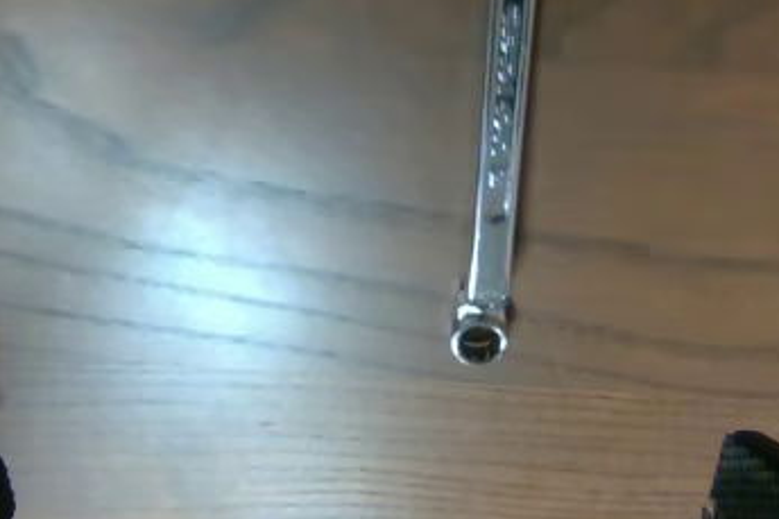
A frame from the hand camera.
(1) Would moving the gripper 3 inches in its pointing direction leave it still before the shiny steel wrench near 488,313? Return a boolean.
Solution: True
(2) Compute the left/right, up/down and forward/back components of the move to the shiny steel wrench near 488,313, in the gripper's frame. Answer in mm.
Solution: Right 35 millimeters; down 30 millimeters; forward 94 millimeters.
